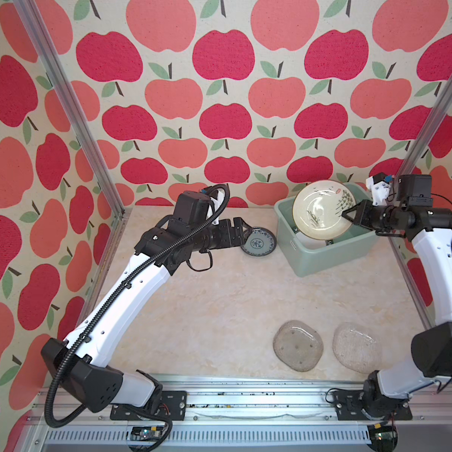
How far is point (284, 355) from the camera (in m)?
0.840
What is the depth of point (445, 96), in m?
0.866
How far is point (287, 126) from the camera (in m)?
0.988
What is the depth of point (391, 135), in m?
1.008
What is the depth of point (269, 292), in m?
0.984
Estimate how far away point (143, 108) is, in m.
0.929
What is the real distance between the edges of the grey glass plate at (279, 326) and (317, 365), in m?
0.152
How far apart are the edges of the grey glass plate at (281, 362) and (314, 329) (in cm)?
14.6
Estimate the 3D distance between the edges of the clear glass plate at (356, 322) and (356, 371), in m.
0.148
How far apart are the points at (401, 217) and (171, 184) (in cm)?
88.4
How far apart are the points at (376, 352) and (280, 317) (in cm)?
30.4
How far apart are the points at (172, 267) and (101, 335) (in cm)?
15.3
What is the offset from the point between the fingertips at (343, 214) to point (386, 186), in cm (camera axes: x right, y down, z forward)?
7.7, -6.7, -8.5
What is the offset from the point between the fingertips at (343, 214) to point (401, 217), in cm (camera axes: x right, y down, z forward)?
3.7, 2.3, -21.6
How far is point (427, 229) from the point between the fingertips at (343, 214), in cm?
27.9
